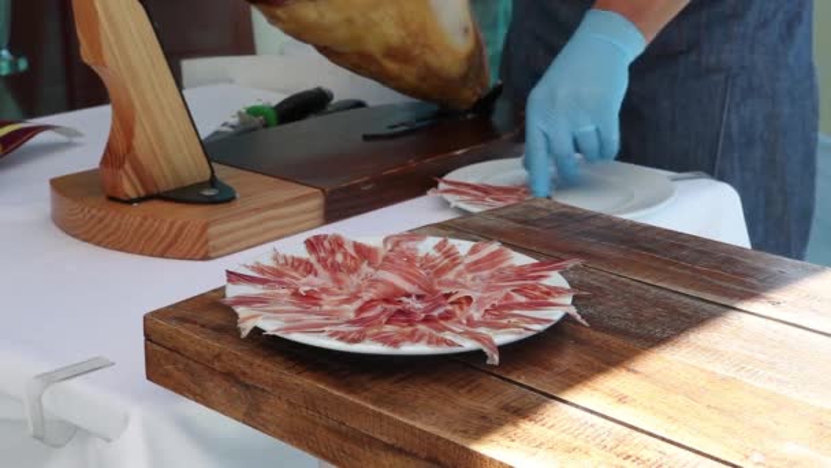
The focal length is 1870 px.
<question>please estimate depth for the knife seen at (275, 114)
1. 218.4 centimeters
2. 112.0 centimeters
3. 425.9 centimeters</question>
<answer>1. 218.4 centimeters</answer>
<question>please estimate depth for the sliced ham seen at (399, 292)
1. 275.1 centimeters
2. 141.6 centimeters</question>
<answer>2. 141.6 centimeters</answer>
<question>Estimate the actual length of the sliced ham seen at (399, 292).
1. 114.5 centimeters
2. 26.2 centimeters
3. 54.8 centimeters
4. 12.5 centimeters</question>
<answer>2. 26.2 centimeters</answer>
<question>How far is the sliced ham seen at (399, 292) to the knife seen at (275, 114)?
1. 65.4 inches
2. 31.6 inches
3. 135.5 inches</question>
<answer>2. 31.6 inches</answer>
